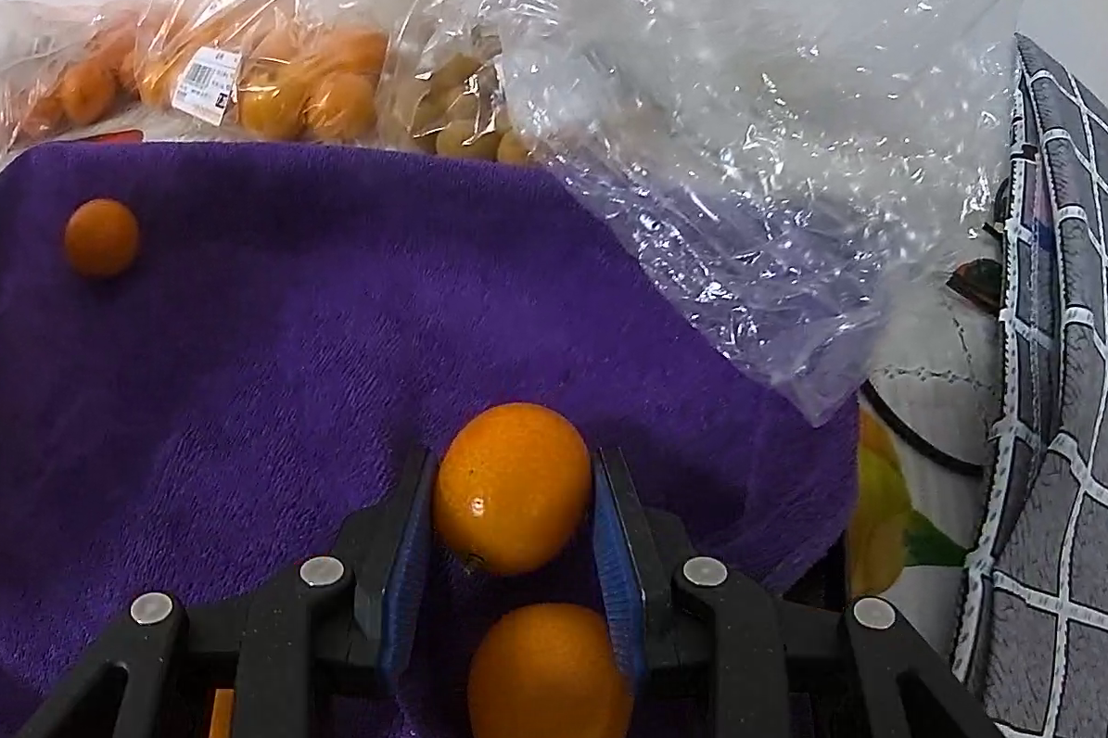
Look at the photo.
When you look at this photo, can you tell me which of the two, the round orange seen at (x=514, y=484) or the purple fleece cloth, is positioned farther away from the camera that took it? The purple fleece cloth.
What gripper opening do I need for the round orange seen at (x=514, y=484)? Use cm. 3.0 cm.
